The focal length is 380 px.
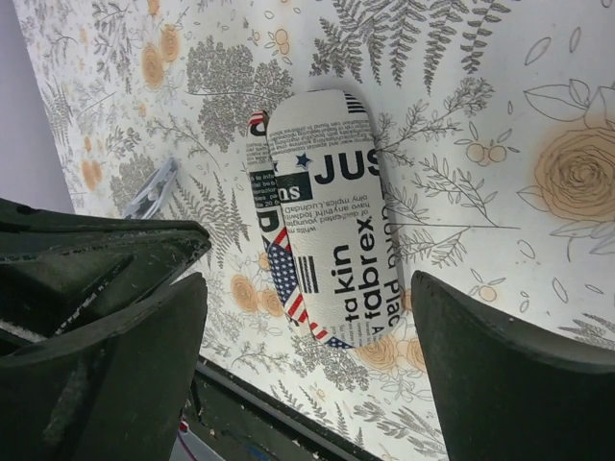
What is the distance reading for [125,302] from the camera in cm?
18.4

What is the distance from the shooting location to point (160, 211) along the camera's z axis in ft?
1.433

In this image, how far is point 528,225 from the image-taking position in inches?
7.20

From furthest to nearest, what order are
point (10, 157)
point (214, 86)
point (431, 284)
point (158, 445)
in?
1. point (10, 157)
2. point (214, 86)
3. point (431, 284)
4. point (158, 445)

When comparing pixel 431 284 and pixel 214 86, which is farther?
pixel 214 86

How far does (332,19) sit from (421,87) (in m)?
0.072

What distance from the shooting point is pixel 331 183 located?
0.213 metres

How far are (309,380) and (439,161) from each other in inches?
9.03

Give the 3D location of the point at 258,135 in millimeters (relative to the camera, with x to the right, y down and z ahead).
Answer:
(-31, -58, 222)

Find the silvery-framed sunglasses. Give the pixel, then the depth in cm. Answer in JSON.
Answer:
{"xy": [154, 187], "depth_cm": 36.7}

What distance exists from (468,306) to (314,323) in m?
0.141

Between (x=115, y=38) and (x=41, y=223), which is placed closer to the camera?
(x=41, y=223)

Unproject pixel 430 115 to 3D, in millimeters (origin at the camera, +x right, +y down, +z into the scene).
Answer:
(63, -63, 199)

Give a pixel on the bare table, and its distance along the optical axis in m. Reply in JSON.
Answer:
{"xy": [500, 86], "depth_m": 0.174}

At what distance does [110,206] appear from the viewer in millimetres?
540

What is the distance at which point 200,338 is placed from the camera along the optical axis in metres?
0.139

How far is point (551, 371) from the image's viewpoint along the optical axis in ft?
0.204

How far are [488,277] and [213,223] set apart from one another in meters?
0.255

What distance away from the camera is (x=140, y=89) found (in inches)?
15.31
